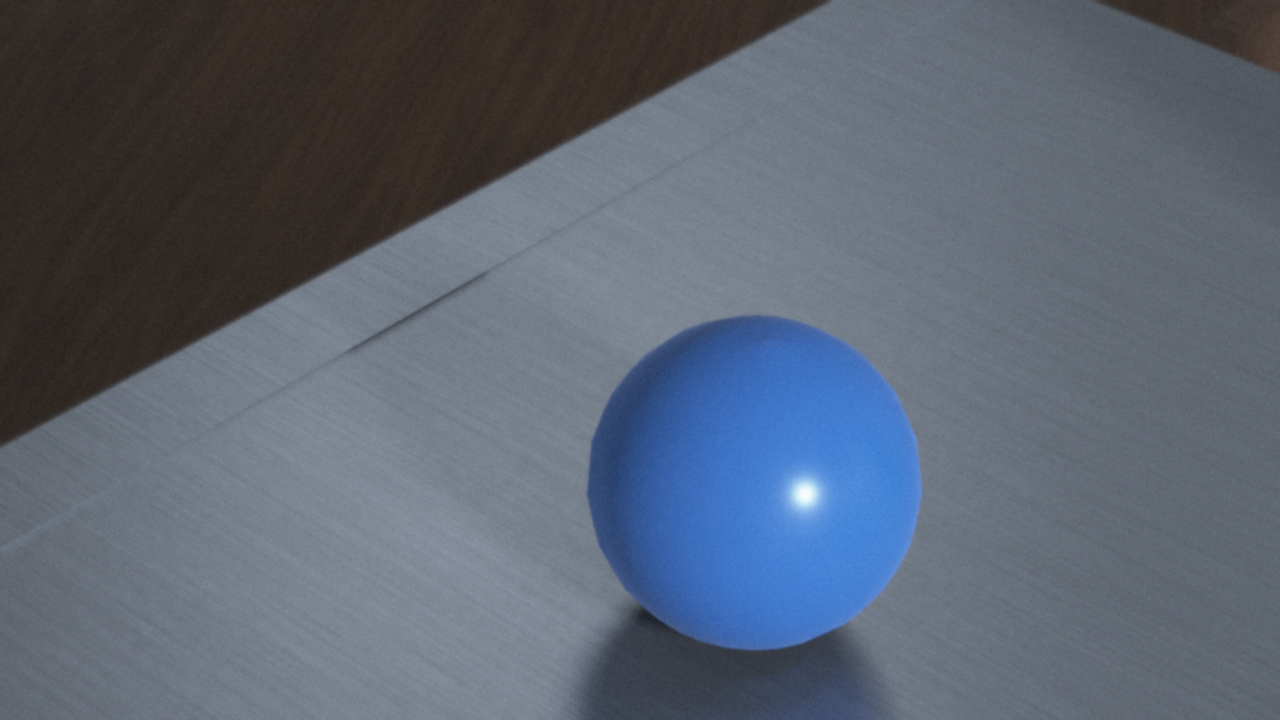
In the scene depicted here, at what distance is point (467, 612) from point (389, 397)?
0.162ft

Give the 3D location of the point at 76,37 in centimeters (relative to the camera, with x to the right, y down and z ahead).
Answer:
(-64.2, -36.7, 297.9)

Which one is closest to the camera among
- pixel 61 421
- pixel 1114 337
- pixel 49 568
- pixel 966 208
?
pixel 49 568

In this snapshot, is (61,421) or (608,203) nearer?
(61,421)

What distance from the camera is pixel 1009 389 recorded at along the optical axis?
15.59 inches

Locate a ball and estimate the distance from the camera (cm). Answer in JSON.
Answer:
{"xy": [754, 482], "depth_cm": 31.5}

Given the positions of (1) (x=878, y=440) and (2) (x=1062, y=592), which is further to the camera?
(2) (x=1062, y=592)

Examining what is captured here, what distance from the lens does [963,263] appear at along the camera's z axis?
1.394 ft

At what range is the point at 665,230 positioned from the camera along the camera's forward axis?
0.426 metres

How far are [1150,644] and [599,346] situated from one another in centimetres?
9.7

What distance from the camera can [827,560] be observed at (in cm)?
31.8

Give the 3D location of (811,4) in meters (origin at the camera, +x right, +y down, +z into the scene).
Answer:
(0.209, -0.434, 3.195)

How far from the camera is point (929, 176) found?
1.468 ft

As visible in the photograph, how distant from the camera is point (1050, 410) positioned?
0.392m

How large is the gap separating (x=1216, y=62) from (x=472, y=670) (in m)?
0.225

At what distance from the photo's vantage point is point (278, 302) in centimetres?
39.9

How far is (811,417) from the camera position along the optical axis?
12.50 inches

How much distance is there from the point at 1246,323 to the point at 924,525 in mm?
81
